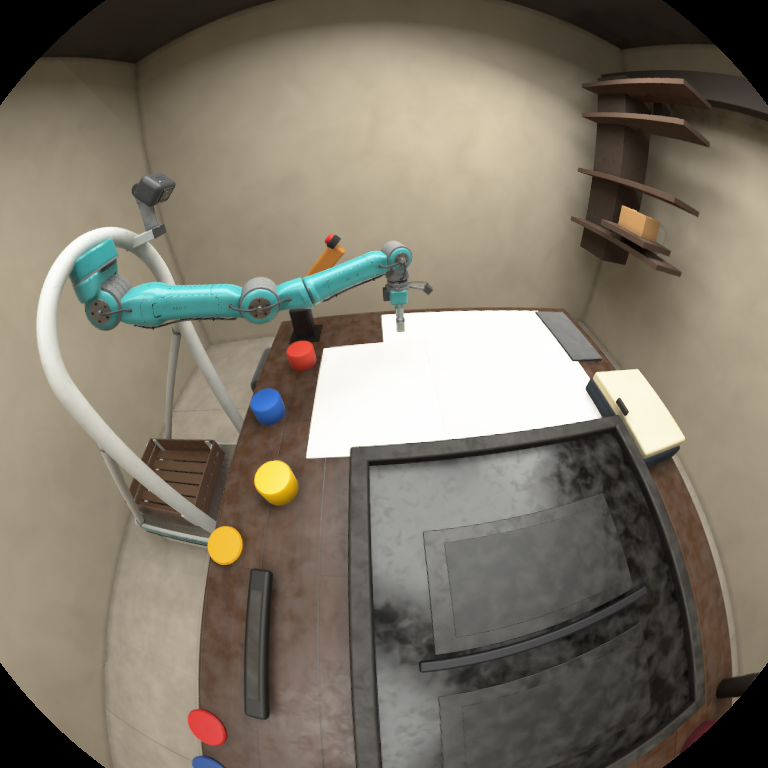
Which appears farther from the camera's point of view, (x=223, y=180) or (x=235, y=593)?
(x=223, y=180)

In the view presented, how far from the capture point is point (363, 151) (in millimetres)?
1496

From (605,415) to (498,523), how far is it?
55.5cm

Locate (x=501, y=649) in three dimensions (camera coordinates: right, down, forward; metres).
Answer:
(0.208, 0.471, 0.320)

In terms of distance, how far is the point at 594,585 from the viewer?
37.2 centimetres

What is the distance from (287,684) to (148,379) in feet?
7.040

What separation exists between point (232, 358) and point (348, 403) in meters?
1.982

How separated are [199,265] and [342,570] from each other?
2513 mm

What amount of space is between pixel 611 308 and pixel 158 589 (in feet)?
13.146

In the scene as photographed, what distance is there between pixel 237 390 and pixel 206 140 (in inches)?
78.40

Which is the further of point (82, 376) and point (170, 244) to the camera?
point (170, 244)

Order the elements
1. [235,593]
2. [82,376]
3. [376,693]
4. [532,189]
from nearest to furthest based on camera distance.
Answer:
1. [376,693]
2. [235,593]
3. [82,376]
4. [532,189]

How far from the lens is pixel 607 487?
534 millimetres

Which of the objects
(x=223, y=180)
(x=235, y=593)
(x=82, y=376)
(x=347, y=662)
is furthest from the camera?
(x=223, y=180)

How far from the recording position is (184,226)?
1689 mm

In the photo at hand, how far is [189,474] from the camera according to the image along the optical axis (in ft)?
4.034

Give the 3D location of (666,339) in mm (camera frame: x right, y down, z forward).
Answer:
(2152, -339, 1399)

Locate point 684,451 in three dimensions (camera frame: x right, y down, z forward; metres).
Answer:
(2.210, 0.497, 1.220)

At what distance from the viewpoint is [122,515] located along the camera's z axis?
1.163 m

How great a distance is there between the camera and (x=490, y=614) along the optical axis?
38.2 cm

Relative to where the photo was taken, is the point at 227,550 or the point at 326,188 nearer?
the point at 227,550

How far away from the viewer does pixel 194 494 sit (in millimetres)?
1148

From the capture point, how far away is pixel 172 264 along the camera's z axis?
1.854m
